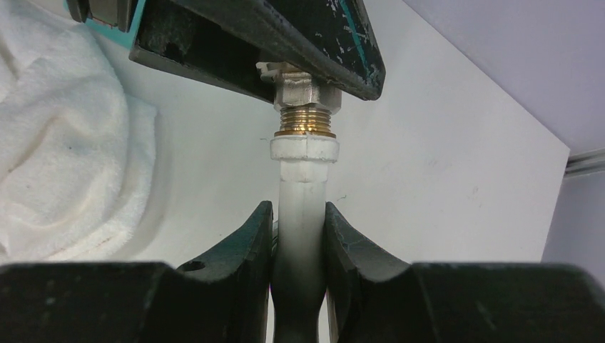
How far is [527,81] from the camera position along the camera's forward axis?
563mm

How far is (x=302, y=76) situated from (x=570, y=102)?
26.11 inches

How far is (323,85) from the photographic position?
0.386 feet

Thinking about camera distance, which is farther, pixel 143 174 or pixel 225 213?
pixel 225 213

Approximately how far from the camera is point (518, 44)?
0.52m

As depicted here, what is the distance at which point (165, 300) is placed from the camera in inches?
1.46

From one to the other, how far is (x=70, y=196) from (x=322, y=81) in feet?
0.88

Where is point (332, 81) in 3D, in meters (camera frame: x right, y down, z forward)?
(0.011, -0.030, 0.103)

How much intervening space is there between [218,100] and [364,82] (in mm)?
338

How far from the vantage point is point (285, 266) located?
118mm

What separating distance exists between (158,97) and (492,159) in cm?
54.8

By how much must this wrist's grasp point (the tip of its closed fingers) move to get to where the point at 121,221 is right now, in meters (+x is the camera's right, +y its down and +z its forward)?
(-0.172, 0.030, 0.146)

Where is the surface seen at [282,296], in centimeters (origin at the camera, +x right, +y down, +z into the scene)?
(-0.7, 4.7, 11.6)

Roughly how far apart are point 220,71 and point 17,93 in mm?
265

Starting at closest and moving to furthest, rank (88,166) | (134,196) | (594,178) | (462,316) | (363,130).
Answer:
(462,316), (88,166), (134,196), (363,130), (594,178)

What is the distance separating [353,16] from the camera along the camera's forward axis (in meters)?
0.10

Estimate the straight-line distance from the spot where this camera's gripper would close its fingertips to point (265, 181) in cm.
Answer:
25.9

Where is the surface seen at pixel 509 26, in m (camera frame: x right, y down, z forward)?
(0.348, -0.243, 0.510)

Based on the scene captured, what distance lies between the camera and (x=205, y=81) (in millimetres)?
132

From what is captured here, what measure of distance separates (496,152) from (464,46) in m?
0.21

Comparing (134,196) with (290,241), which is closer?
(290,241)

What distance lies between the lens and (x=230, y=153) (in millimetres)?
398

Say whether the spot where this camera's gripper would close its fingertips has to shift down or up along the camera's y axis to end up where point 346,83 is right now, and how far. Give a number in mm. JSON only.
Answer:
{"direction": "up", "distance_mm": 46}

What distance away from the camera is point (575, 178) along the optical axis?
2.044ft

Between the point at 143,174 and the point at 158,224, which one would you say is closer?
the point at 143,174

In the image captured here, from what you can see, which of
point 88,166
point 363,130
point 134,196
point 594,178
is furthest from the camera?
point 594,178

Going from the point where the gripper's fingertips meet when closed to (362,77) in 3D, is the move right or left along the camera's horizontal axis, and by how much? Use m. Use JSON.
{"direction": "right", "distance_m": 0.022}
